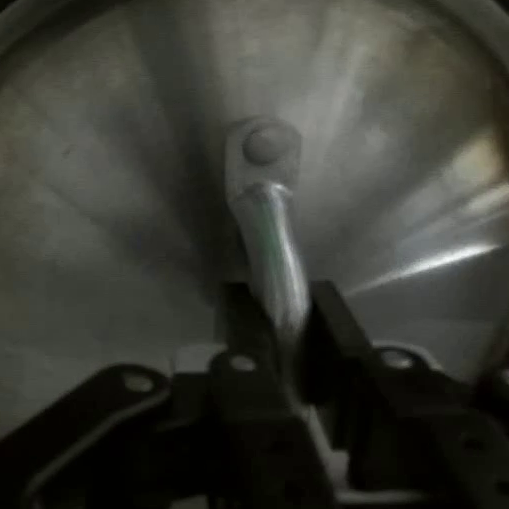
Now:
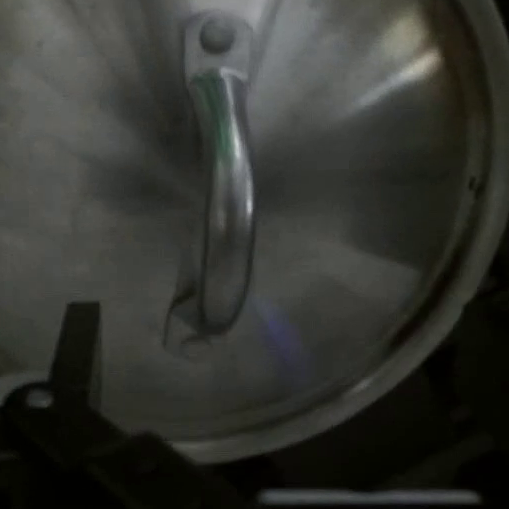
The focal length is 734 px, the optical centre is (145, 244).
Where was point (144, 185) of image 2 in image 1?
moved
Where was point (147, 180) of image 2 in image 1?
moved
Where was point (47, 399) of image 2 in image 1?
on the gripper
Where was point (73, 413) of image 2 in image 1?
on the gripper
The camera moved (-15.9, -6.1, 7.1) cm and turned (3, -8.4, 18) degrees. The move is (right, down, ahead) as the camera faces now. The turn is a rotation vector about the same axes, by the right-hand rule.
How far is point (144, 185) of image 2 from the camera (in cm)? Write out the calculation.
Same point in image 1: it moved, so can't triangulate
Estimated depth ≈ 18.7 cm
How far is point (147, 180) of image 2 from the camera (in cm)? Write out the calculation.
Same point in image 1: it moved, so can't triangulate
Estimated depth ≈ 18.7 cm
